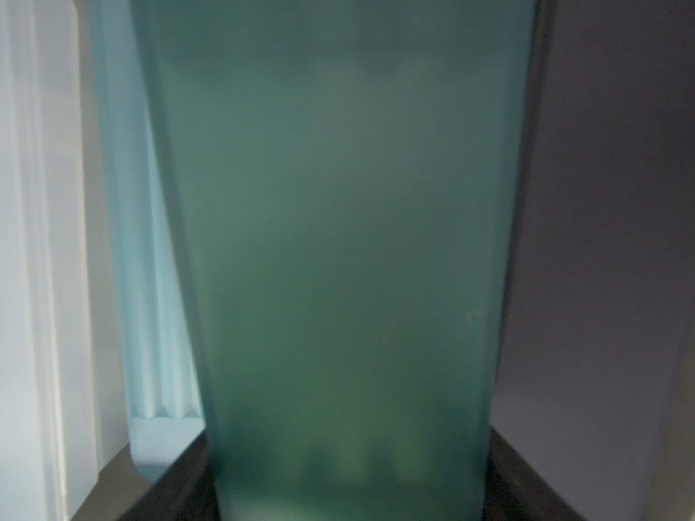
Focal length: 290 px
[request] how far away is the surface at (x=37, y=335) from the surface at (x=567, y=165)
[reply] 19.7 centimeters
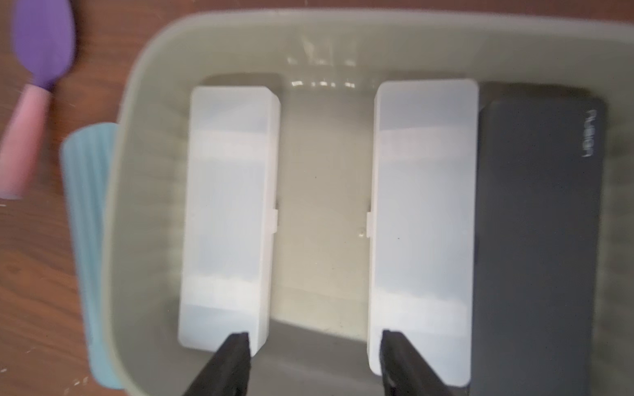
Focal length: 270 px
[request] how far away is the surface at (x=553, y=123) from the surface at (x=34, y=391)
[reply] 49.9 centimeters
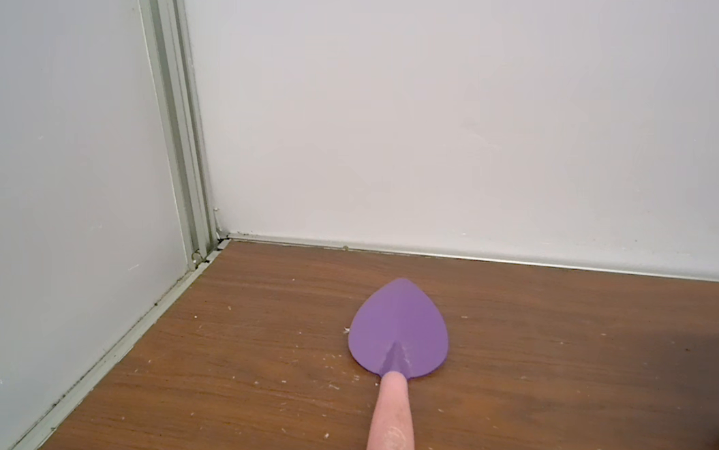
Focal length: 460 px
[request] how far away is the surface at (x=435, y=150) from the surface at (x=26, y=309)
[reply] 37.9 centimeters
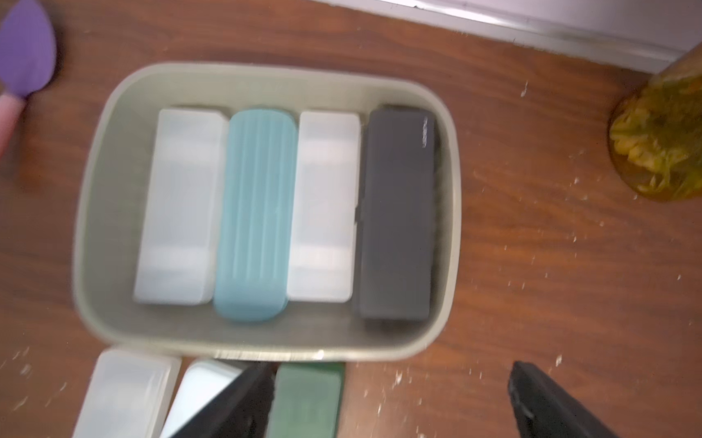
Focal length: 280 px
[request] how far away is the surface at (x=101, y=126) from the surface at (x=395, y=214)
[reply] 30.8 centimeters
